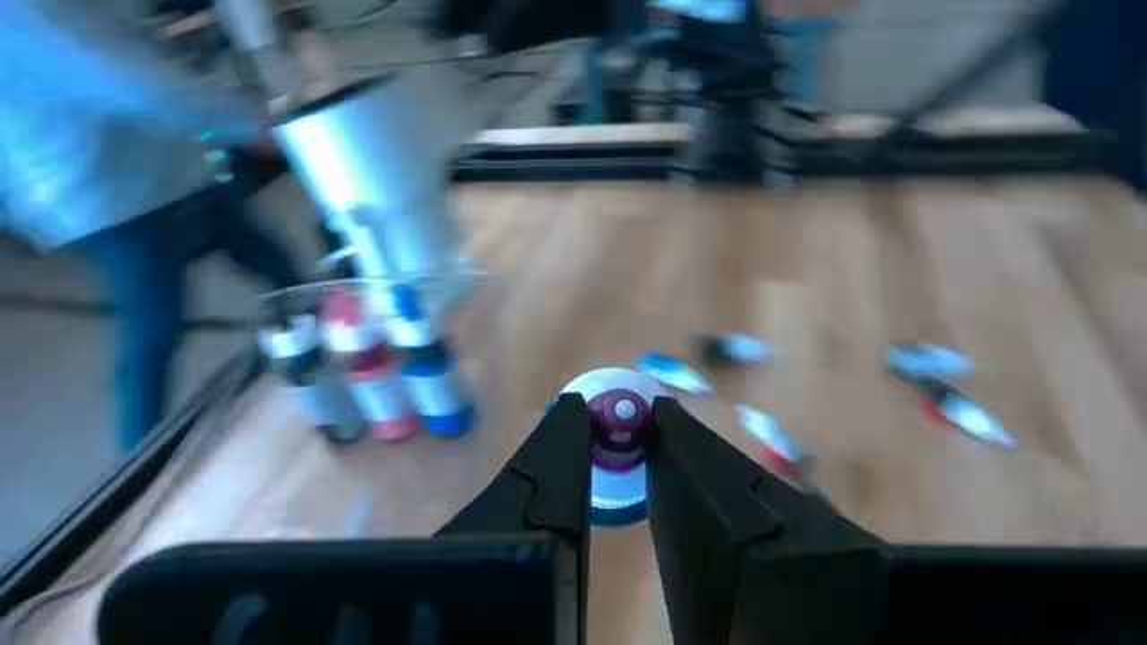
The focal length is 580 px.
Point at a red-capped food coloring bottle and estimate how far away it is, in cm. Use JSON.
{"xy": [352, 334], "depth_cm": 36.3}
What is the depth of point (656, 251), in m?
0.581
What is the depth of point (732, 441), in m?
0.379
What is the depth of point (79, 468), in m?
1.696
